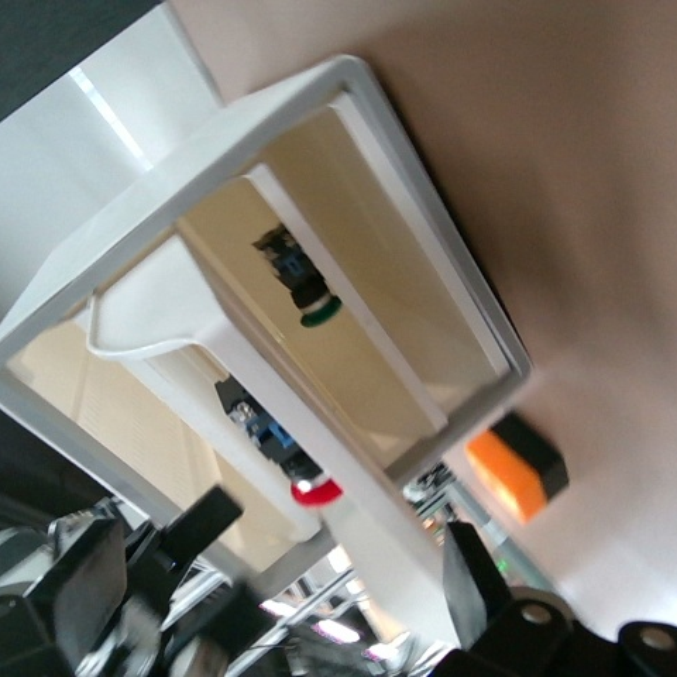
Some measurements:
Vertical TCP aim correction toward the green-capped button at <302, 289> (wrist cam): up
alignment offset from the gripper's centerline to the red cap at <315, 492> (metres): right 0.009 / down 0.022
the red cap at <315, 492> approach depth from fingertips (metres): 0.110
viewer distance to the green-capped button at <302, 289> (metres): 0.419
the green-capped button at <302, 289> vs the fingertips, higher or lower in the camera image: higher
